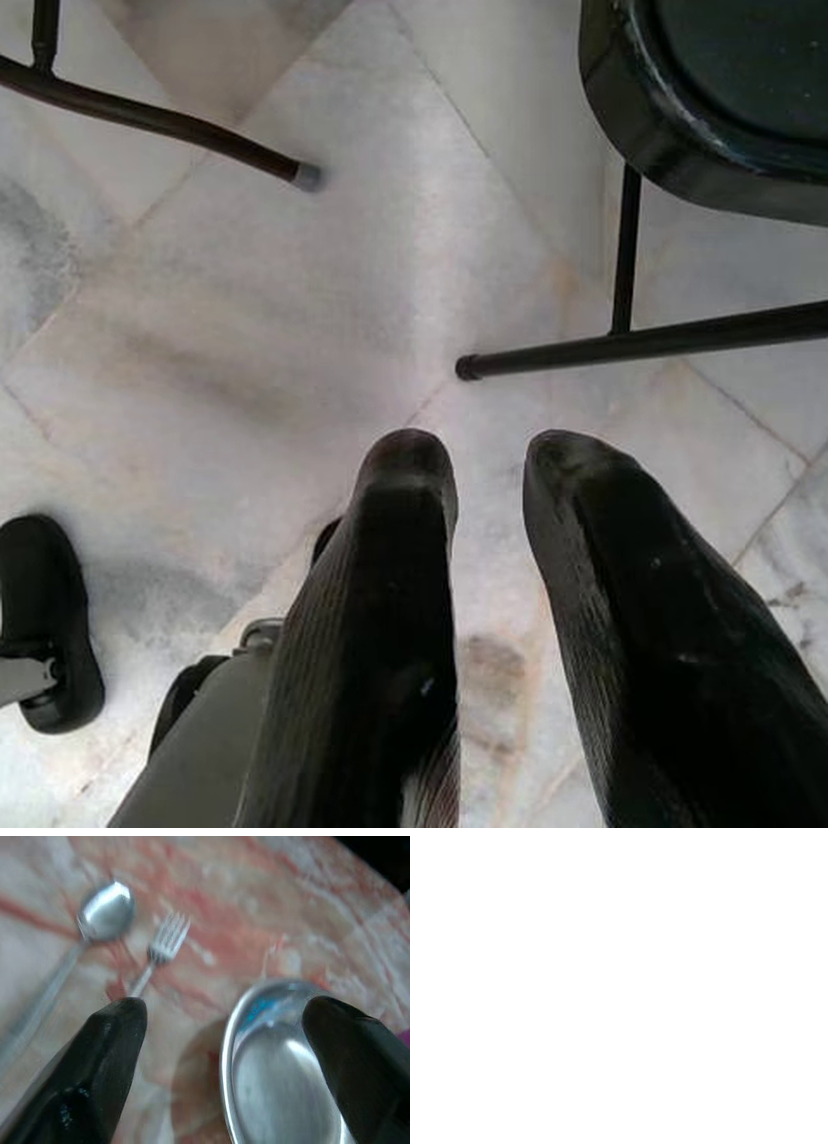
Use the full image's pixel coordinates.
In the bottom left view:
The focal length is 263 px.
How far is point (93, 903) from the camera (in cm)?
19.2
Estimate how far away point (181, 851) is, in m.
0.316
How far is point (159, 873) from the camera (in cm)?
27.6
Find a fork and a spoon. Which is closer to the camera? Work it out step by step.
Fork: at (159, 951), depth ≈ 21.6 cm
Spoon: at (96, 919), depth ≈ 18.9 cm
Comparison: 18.9 < 21.6
Closer to the camera: spoon
